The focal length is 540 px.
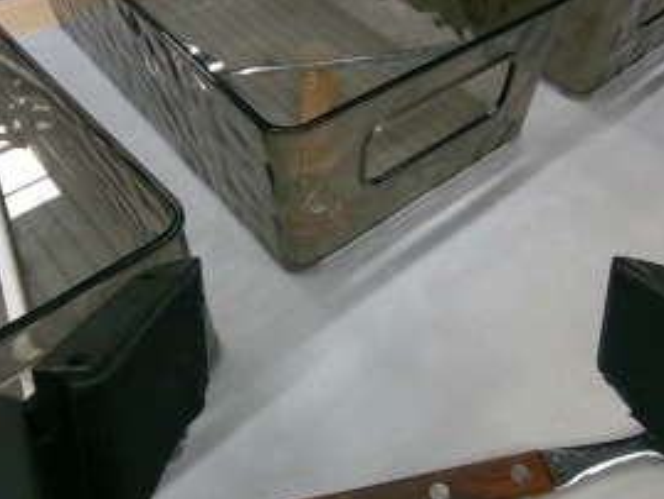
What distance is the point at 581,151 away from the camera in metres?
0.269

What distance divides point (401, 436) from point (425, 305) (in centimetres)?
5.4

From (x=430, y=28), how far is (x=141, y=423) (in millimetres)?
276

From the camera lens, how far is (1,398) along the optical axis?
6.7 cm

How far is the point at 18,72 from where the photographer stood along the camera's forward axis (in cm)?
22.0

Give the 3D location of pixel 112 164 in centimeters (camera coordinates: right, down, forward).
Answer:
(-6.8, -2.7, 17.0)

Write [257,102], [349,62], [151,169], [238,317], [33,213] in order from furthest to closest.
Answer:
1. [349,62]
2. [257,102]
3. [151,169]
4. [33,213]
5. [238,317]

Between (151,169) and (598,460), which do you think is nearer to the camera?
(598,460)

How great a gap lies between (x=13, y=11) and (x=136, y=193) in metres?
0.271

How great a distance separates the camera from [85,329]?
0.244 feet

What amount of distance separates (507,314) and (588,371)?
3.6 centimetres

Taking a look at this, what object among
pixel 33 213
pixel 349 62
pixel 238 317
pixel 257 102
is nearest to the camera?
pixel 238 317

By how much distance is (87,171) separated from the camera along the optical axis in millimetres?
214

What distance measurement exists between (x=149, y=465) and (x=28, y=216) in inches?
7.89

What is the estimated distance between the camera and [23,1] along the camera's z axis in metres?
0.361

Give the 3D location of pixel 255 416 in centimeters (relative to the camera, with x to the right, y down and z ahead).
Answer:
(-2.6, 5.8, 18.7)

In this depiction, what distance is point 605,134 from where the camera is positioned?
278 mm

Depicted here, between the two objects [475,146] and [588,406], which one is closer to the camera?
[588,406]

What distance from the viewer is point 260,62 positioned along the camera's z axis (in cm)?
31.2

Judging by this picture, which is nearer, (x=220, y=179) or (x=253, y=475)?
(x=253, y=475)

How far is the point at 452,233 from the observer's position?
0.777 feet

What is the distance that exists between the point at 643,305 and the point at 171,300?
0.074 meters

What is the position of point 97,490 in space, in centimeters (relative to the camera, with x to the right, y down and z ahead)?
(-2.9, 3.0, 6.7)
